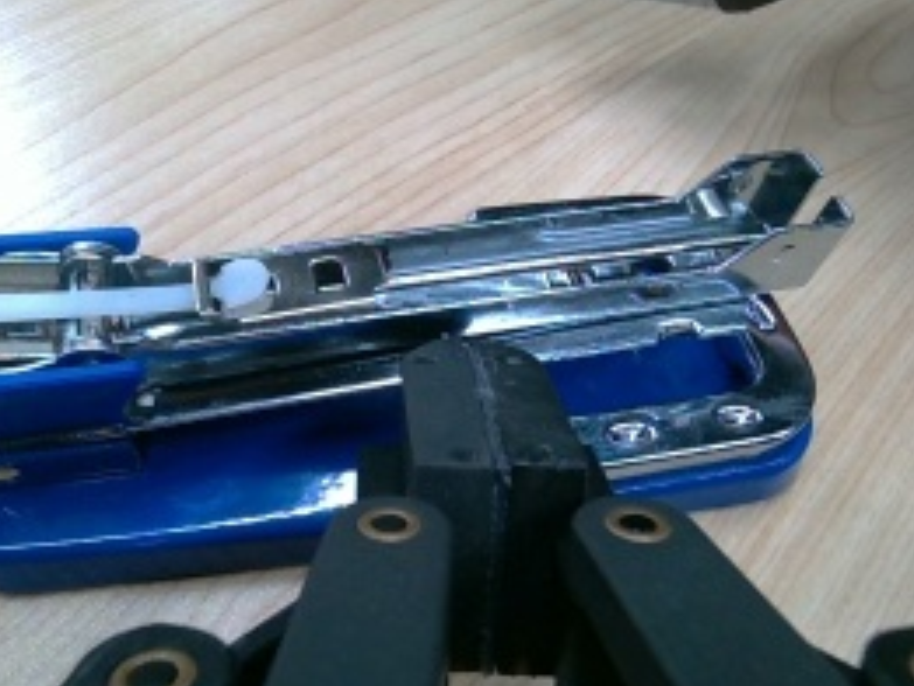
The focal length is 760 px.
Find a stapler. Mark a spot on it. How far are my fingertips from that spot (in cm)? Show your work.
Where the fingertips would meet: pixel (456, 409), depth ≈ 11.2 cm
Stapler: pixel (155, 397), depth ≈ 10.2 cm
Forward = object depth − fingertip depth = 10.2 − 11.2 = -1.0 cm
Right of the fingertips ≈ -4.1 cm
Down from the fingertips ≈ -0.2 cm
Distance = √(forward² + right² + down²) = √((-1.0)² + (-4.1)² + (-0.2)²) = 4.2 cm
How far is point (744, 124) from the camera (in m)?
0.181
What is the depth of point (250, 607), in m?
0.108
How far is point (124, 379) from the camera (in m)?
0.091
